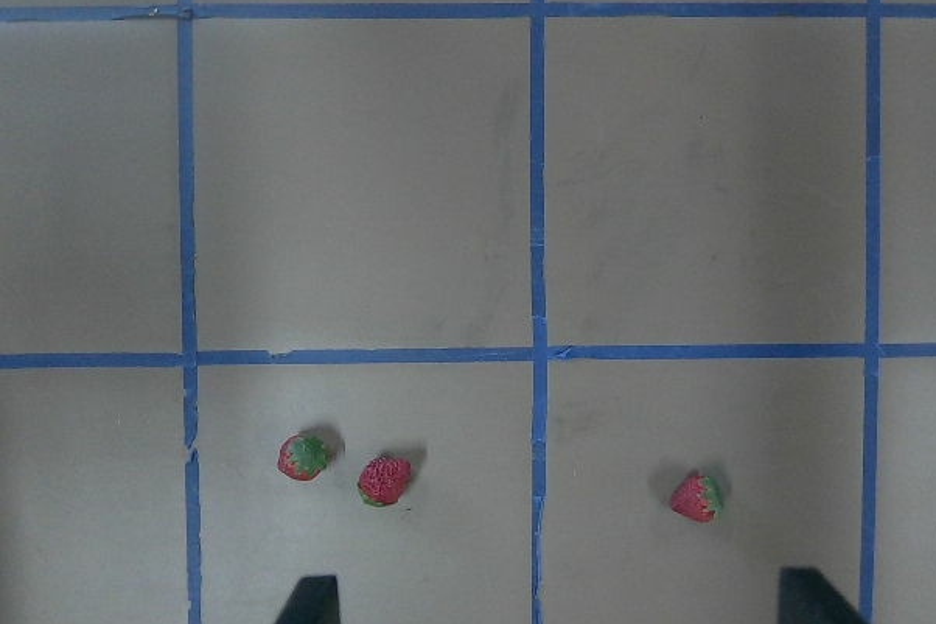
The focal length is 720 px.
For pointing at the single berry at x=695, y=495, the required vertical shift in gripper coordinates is down.
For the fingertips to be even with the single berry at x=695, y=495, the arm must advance 326 mm.
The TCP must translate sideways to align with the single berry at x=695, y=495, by 118 mm to the right.
